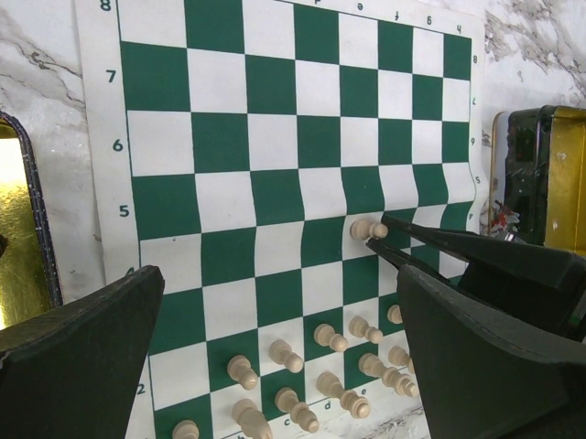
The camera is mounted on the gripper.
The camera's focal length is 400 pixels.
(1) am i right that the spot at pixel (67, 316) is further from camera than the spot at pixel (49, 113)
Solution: No.
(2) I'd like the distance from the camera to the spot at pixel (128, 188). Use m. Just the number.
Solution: 0.227
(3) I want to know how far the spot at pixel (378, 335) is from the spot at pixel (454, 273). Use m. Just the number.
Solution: 0.123
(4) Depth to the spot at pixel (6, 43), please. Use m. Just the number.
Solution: 0.194
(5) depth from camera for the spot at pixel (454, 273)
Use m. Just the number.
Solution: 0.377
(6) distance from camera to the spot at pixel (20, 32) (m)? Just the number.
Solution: 0.197
